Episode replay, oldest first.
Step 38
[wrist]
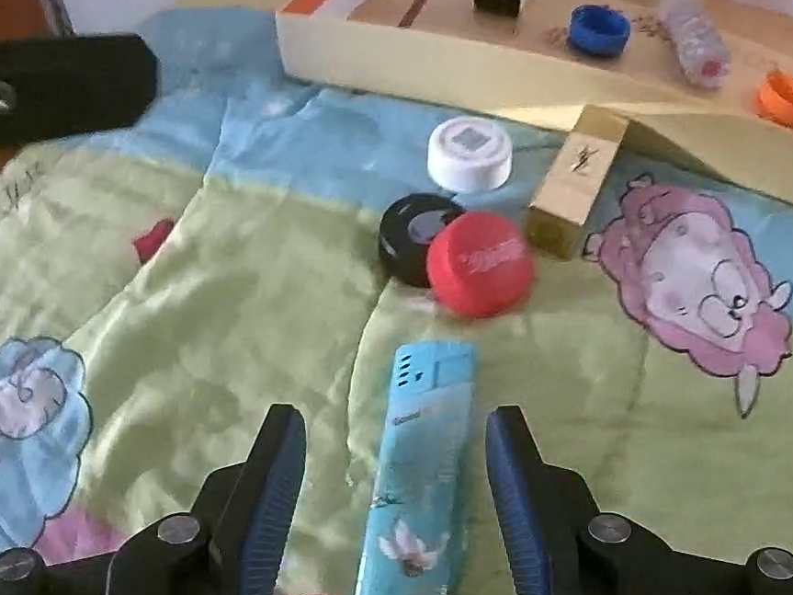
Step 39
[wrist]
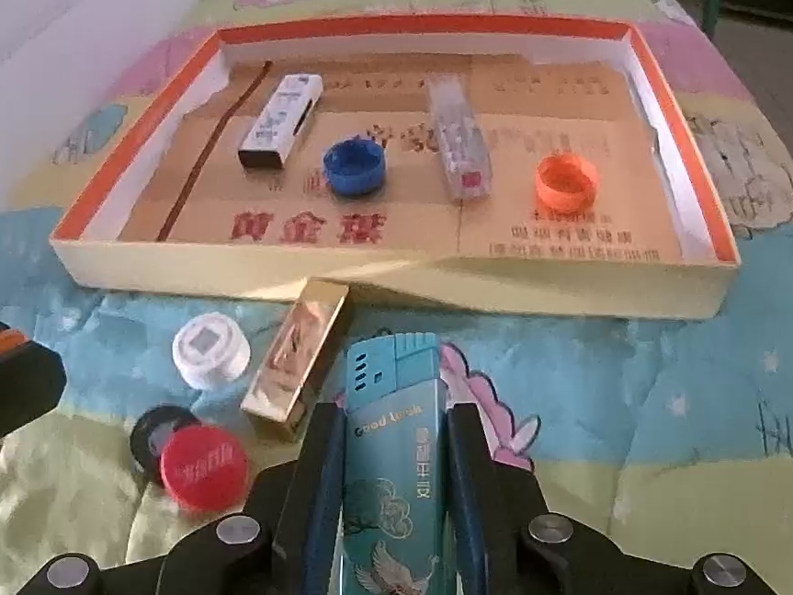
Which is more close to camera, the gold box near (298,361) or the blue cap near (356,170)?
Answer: the gold box
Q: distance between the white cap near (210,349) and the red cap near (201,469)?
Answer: 0.052 metres
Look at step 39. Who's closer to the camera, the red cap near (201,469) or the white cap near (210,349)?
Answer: the red cap
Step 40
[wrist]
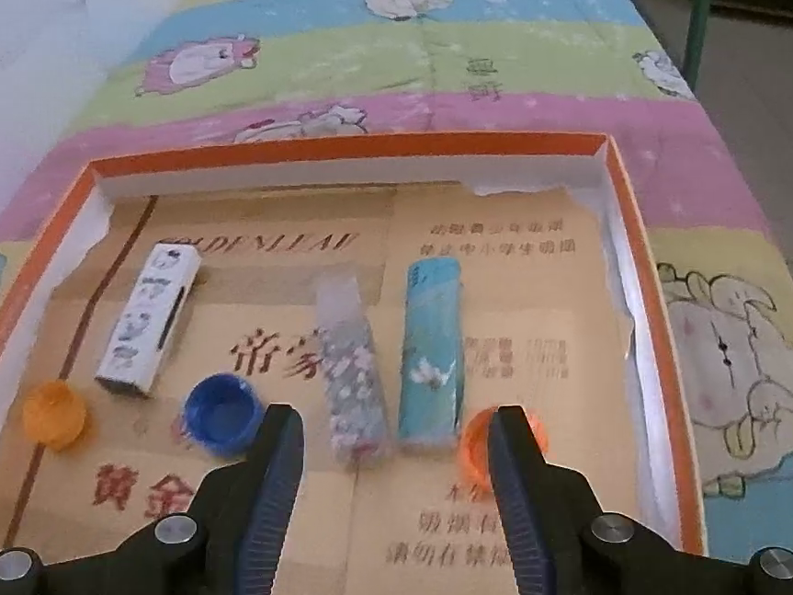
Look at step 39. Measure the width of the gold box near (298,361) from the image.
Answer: 0.021 metres
